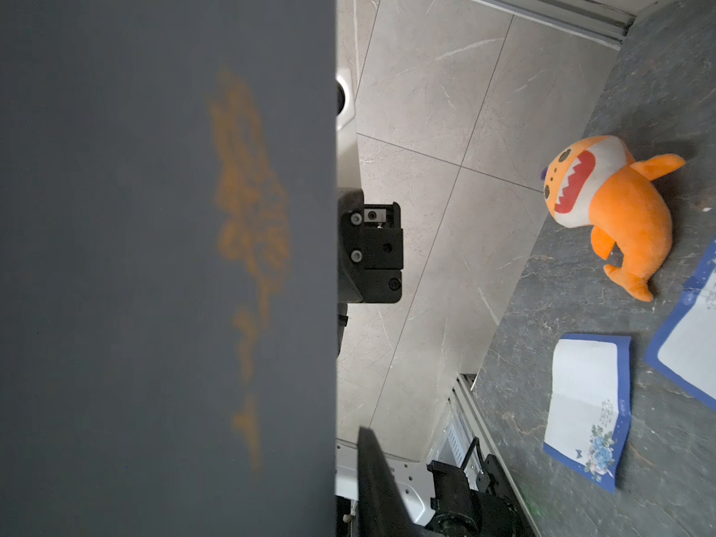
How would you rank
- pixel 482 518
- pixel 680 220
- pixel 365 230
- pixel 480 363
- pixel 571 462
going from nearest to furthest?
1. pixel 365 230
2. pixel 680 220
3. pixel 571 462
4. pixel 482 518
5. pixel 480 363

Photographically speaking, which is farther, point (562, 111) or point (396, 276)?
point (562, 111)

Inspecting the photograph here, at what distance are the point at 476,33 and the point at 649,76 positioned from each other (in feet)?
0.930

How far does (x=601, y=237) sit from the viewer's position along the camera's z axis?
42.7cm

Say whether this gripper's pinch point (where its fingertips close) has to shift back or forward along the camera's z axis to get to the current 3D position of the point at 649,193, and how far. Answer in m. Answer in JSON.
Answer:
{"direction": "forward", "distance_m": 0.275}

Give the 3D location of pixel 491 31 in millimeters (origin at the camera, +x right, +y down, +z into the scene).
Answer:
(253, -421, 583)

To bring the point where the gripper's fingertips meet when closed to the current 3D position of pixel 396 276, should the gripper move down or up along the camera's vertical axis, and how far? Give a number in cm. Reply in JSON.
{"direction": "up", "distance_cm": 4.6}

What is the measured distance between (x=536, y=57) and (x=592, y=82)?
116 mm

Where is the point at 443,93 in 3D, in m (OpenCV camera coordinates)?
(0.170, -0.328, 0.612)

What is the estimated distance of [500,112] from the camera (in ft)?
2.034

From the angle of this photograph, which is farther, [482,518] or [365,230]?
[482,518]

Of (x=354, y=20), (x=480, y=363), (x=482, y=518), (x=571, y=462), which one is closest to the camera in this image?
(x=571, y=462)

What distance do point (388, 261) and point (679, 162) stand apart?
40.1 cm

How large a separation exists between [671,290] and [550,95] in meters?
0.426

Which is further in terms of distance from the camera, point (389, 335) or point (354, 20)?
point (389, 335)

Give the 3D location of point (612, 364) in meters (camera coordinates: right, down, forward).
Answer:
(0.320, 0.113, 0.391)

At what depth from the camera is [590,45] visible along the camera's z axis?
0.583 meters

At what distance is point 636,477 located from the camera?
341 mm

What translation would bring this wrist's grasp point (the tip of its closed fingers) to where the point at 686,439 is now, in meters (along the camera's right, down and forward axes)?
(0.325, 0.105, 0.213)

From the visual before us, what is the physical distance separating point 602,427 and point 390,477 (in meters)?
0.455

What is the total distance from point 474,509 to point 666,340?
13.20 inches

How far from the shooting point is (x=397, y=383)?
0.794 meters

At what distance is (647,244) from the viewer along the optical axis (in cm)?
36.4

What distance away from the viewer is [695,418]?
30.6 cm

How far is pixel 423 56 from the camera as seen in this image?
0.593 metres

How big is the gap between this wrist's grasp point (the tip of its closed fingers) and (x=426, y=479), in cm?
47.1

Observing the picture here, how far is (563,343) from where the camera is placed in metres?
0.477
